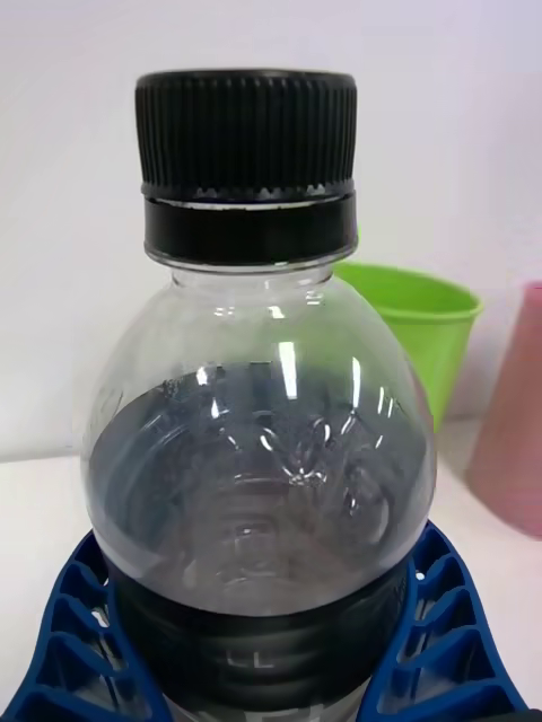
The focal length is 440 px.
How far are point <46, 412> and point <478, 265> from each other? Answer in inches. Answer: approximately 20.2 in
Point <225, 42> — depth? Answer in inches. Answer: approximately 14.1 in
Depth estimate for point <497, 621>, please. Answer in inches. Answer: approximately 13.9 in
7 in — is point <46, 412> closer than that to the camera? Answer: no
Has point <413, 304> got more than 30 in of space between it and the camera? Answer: no
